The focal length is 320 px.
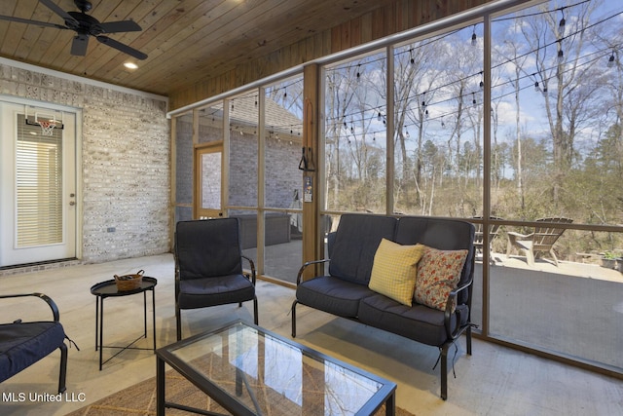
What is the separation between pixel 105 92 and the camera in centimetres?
543

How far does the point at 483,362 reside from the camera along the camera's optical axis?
2363mm

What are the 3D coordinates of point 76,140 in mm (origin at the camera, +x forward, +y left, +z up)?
(5254, 3836, 1096)

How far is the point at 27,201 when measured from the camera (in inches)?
190

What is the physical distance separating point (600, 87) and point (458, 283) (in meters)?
1.75

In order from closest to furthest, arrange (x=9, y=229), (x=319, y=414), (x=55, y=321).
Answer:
1. (x=319, y=414)
2. (x=55, y=321)
3. (x=9, y=229)

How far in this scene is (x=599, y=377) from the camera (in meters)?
2.20

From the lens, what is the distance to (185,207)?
6043 mm

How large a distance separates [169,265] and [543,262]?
503 cm

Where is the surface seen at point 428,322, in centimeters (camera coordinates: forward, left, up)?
(203, -74, -73)

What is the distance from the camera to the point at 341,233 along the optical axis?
3.19m

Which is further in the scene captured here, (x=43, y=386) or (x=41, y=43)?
(x=41, y=43)

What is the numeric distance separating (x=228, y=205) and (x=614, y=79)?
179 inches

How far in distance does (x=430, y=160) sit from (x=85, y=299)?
404 cm

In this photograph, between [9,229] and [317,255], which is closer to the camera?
[317,255]

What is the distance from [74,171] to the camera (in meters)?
5.25

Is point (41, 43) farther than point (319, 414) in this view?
Yes

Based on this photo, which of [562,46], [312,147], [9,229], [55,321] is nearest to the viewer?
[55,321]

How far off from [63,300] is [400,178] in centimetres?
391

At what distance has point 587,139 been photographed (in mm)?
2365

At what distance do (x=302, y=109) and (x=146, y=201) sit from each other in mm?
3737

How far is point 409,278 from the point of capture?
234cm

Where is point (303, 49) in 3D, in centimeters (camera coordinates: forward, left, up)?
(383, 10, 189)
